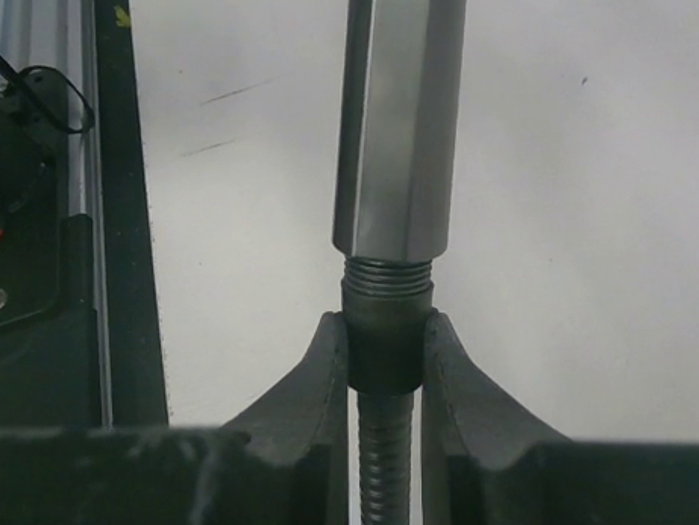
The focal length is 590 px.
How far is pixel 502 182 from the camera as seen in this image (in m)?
0.318

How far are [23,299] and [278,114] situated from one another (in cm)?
17.9

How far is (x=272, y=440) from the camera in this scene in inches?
3.00

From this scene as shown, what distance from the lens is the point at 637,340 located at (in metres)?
0.261

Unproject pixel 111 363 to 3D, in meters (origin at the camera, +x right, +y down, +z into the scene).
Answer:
(-0.123, 0.052, 0.317)

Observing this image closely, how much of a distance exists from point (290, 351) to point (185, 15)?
289 mm

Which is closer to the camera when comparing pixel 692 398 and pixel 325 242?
pixel 692 398

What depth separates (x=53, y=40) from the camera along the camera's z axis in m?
0.458

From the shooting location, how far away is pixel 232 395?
0.291 metres

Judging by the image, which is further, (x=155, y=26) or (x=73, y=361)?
(x=155, y=26)

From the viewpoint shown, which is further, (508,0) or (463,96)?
(508,0)

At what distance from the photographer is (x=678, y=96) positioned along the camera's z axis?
0.322m

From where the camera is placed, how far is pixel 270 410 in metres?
0.089

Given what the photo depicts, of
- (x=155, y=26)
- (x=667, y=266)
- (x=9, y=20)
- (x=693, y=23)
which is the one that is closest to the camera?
(x=667, y=266)

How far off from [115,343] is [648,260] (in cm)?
27.6

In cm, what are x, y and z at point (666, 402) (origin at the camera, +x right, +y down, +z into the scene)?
(13.7, 6.1, 24.5)

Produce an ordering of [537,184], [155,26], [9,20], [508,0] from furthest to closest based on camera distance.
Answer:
1. [9,20]
2. [155,26]
3. [508,0]
4. [537,184]

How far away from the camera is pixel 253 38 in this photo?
0.420m

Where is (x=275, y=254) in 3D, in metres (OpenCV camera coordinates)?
(-0.040, -0.005, 0.326)

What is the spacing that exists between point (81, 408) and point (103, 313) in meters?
0.056

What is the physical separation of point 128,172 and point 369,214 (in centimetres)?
30.0

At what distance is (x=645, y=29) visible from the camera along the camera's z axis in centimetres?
35.2

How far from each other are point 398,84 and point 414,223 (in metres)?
0.029
